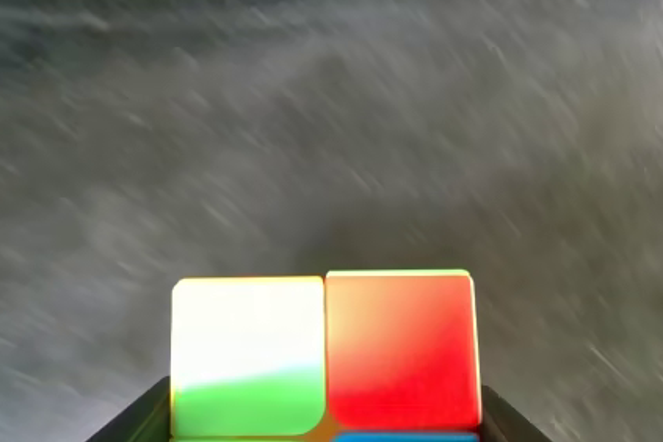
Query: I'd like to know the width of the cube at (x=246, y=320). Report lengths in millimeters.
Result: 24 mm.
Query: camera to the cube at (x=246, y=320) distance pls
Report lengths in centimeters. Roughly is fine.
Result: 8 cm.
